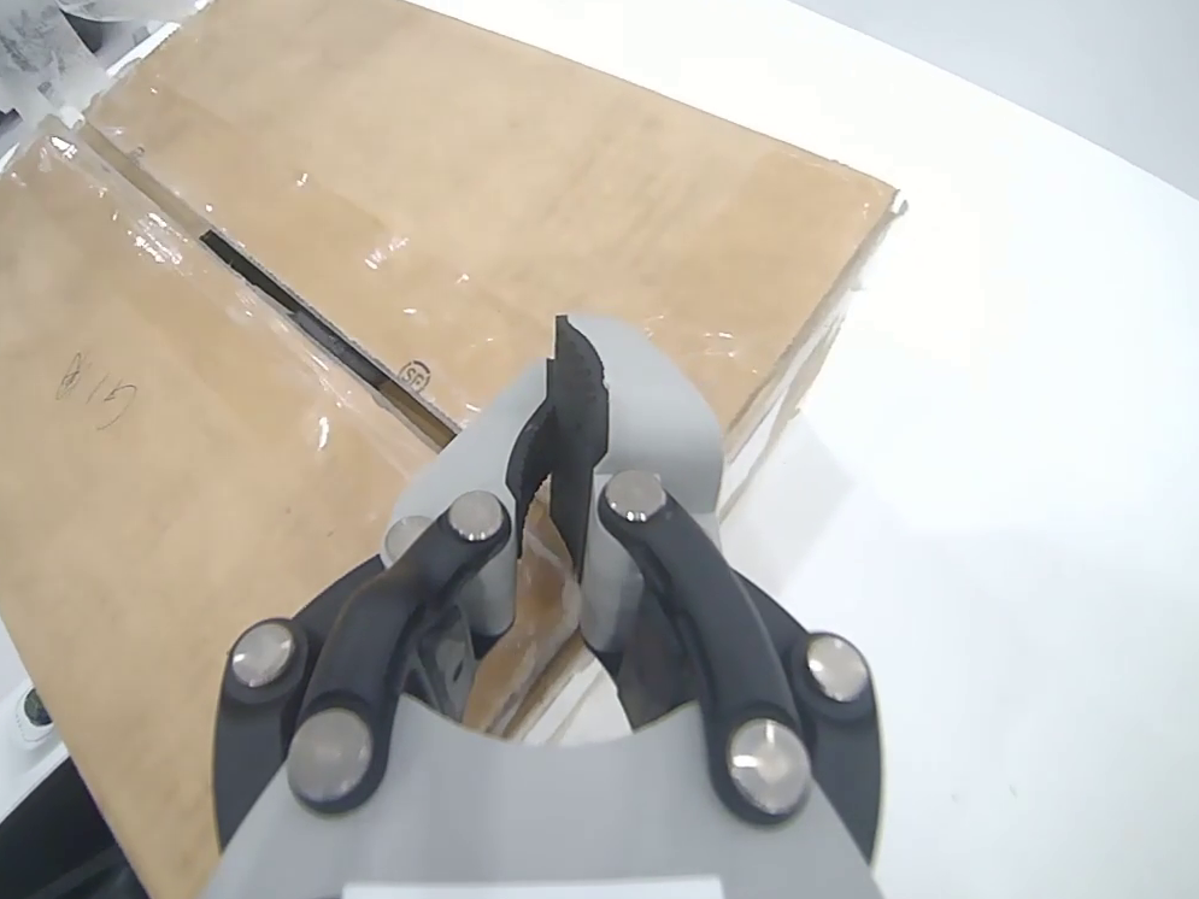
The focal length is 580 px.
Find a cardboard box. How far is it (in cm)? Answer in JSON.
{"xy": [158, 466], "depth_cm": 16.1}
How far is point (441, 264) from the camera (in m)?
0.16
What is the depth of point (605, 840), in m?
0.05
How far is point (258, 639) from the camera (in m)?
0.07
